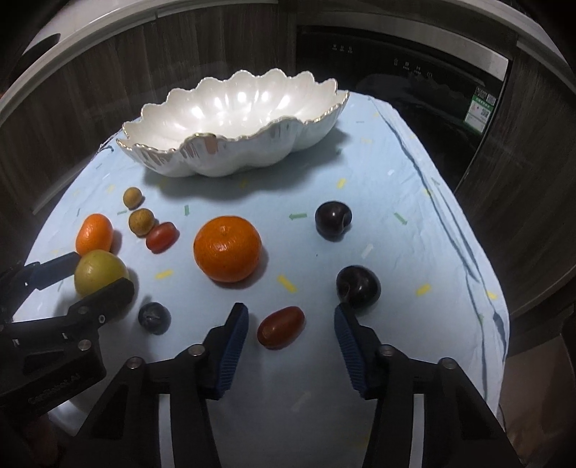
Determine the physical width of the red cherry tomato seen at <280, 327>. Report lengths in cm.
2.0 centimetres
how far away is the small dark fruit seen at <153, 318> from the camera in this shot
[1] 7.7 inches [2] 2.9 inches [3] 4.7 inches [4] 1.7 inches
[3]
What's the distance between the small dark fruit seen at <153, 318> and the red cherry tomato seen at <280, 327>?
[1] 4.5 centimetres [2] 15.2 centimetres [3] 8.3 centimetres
[3]
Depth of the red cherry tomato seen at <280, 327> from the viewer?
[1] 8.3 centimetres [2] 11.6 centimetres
[2]
